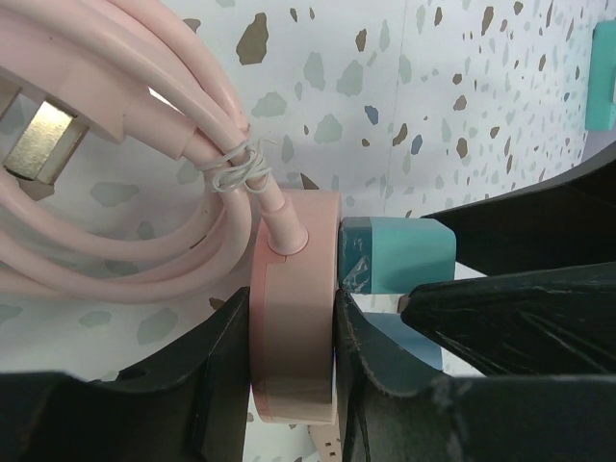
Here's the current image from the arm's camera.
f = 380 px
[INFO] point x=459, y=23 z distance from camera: 27.5cm
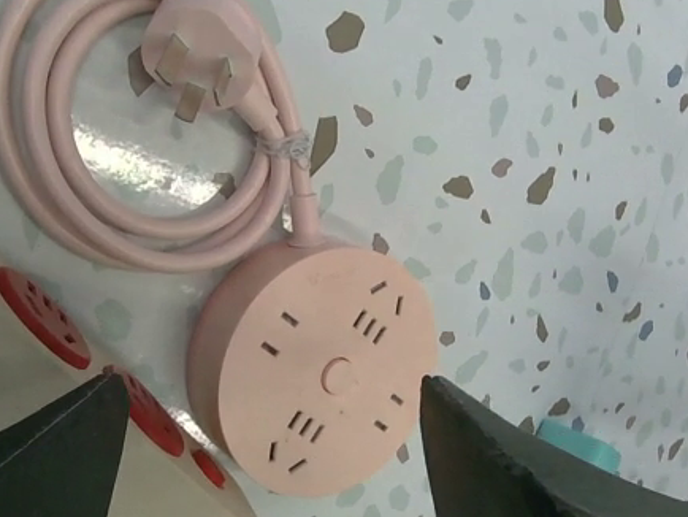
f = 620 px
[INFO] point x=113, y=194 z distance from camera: 20.7cm
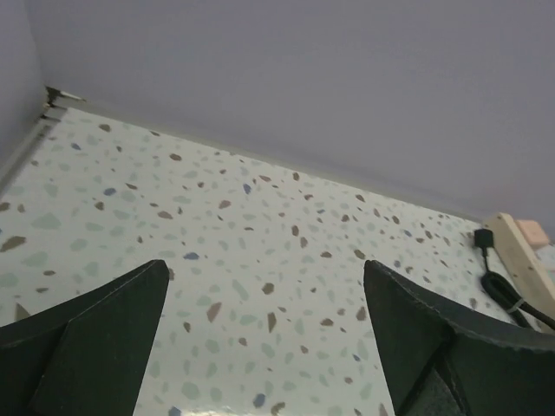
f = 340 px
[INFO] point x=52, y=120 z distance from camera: 50.2cm
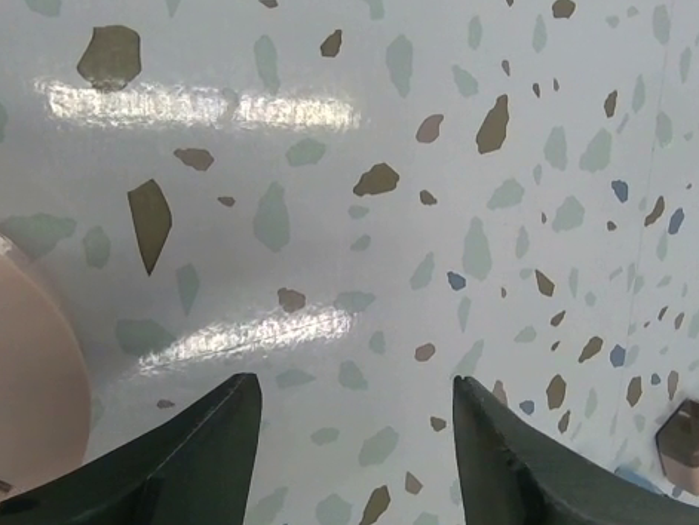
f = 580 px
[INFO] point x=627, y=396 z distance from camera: 31.7cm
